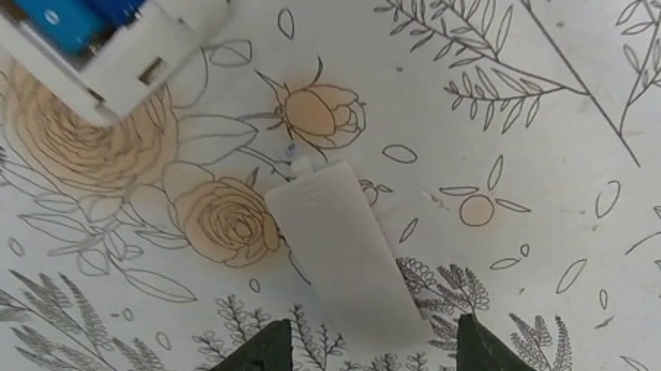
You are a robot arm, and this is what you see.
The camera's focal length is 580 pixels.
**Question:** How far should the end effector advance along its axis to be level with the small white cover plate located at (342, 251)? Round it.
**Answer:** 2 cm ahead.

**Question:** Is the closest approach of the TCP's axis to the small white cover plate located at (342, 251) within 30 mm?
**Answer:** yes

